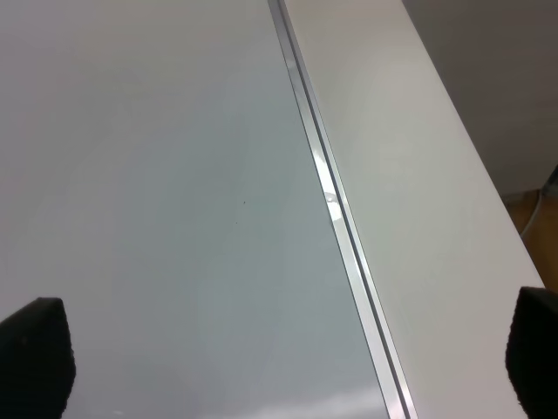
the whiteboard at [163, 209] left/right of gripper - Left
